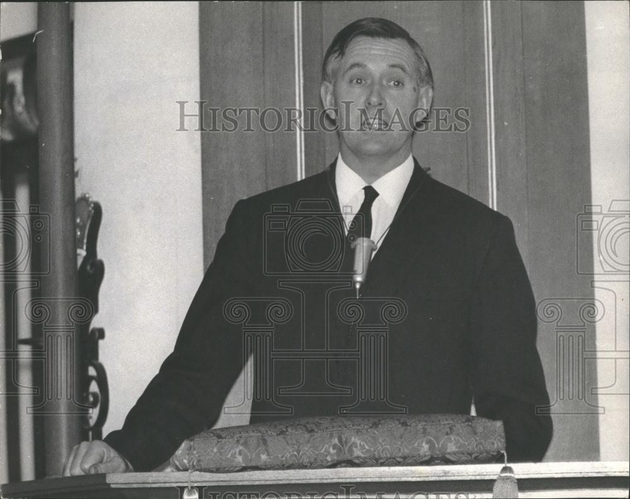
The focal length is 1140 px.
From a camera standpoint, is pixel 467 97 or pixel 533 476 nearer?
pixel 533 476

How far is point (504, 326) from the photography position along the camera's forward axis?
4430mm

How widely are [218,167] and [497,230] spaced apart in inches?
45.2

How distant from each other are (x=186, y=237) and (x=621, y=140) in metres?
1.79

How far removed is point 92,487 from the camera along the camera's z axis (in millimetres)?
3588

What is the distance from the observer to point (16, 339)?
4516mm

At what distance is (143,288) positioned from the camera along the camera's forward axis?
14.9 feet

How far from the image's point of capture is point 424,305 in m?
4.43

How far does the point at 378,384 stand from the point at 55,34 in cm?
194

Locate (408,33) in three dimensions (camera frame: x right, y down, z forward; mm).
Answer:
(382, -883, 4645)

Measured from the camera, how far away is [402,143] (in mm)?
4590

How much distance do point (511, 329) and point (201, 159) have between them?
1.41m

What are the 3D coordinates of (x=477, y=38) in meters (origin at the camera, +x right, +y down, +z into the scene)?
(0.66, -0.86, 4.67)

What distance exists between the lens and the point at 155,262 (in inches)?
179

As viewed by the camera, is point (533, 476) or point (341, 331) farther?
point (341, 331)

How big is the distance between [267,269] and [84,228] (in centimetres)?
76

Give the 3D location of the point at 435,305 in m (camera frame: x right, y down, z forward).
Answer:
(0.47, 0.22, 4.43)

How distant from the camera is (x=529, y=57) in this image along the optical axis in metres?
4.64

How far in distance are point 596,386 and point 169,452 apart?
167 centimetres

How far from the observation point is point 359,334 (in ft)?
14.5
